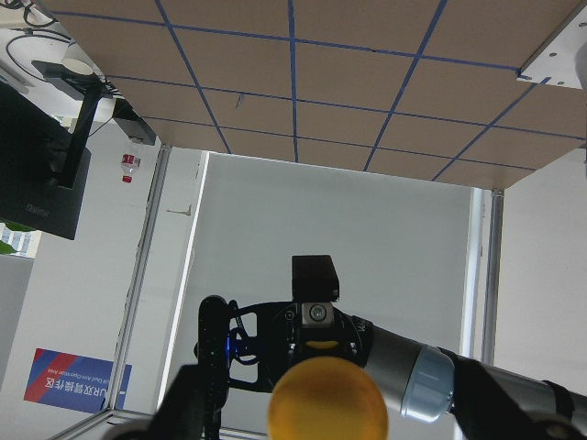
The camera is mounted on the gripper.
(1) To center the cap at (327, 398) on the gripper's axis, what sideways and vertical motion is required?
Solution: 0.5 centimeters right and 4.3 centimeters down.
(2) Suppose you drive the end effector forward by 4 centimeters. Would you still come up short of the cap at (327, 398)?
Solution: Yes.
